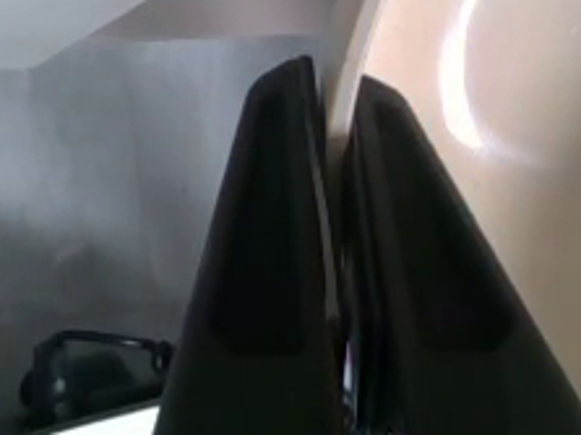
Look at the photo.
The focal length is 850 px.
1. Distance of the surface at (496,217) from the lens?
16.9 centimeters
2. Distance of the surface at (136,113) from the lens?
78.6 centimeters
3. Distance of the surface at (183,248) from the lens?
82.7 centimeters
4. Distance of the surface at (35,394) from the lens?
58.1 centimeters
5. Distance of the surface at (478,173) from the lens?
16.6 centimeters
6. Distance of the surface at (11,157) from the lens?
72.9 centimeters
